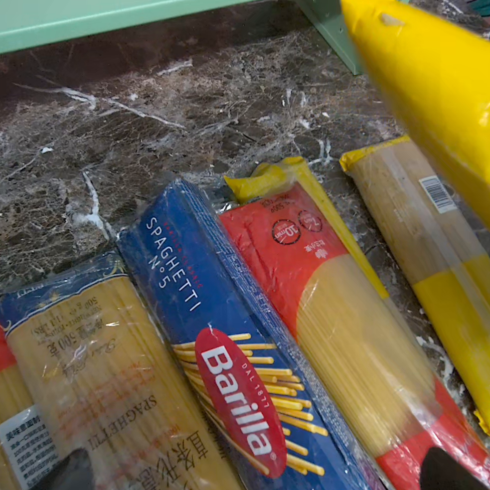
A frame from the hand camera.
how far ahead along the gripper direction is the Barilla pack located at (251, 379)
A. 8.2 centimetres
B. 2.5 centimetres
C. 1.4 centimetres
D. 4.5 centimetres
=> A
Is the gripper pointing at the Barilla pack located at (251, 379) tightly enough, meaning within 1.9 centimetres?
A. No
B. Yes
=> A
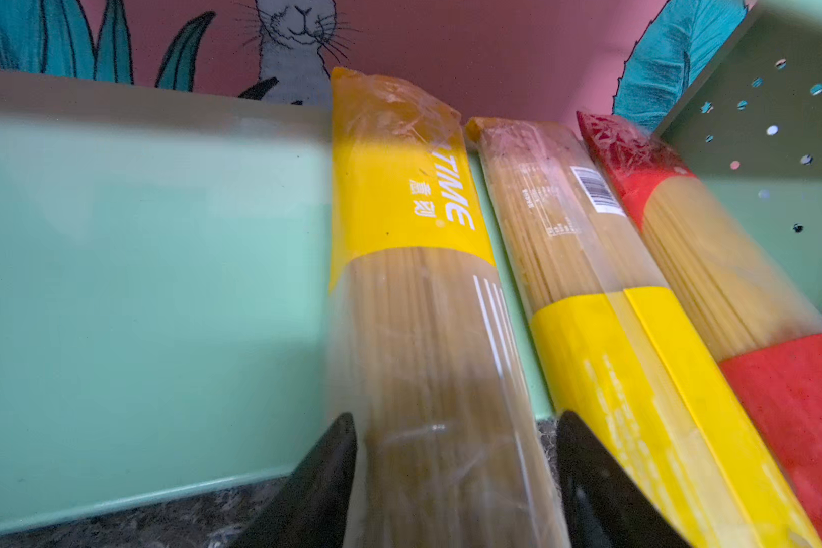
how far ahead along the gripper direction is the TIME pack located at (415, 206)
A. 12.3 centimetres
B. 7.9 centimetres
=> B
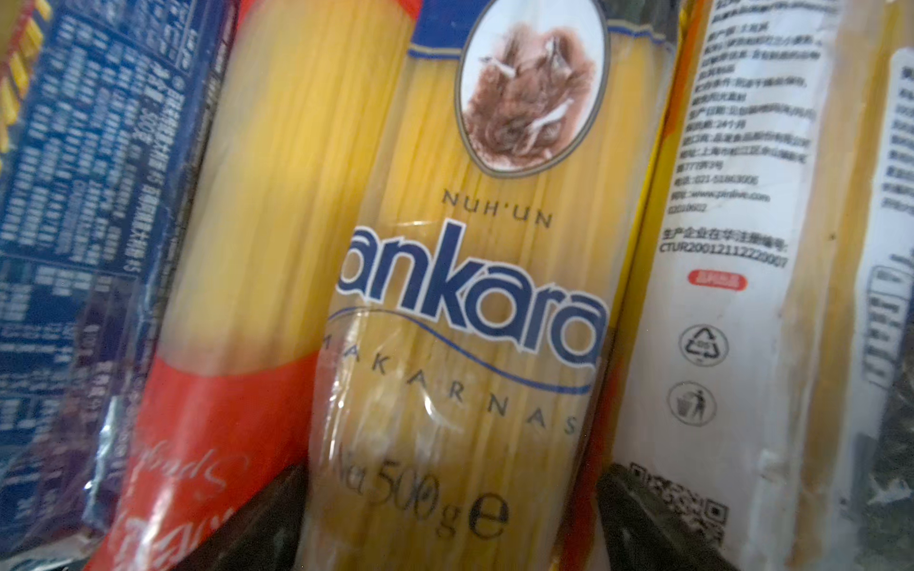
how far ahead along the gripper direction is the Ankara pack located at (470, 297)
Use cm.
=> 0.6 centimetres.
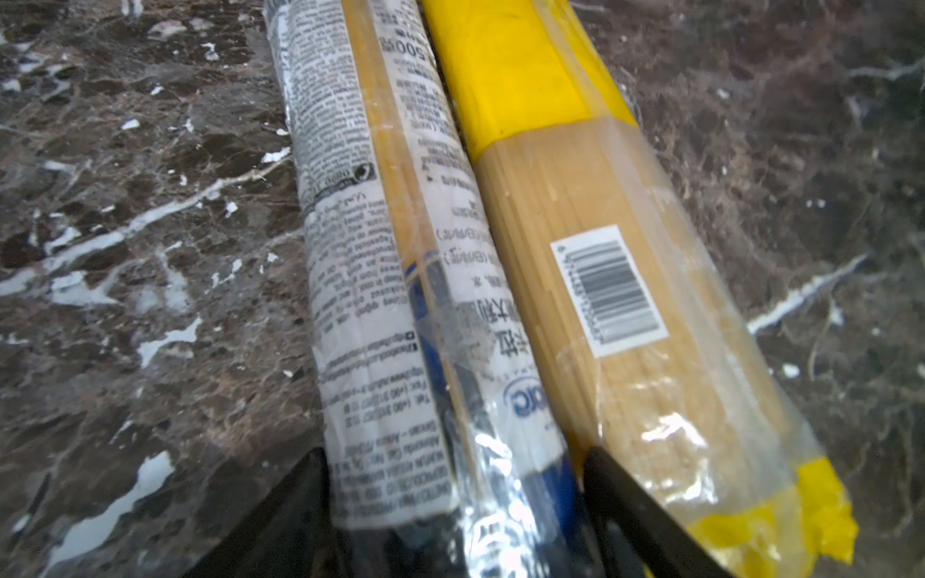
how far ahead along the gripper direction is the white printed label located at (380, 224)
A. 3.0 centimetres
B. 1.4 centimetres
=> A
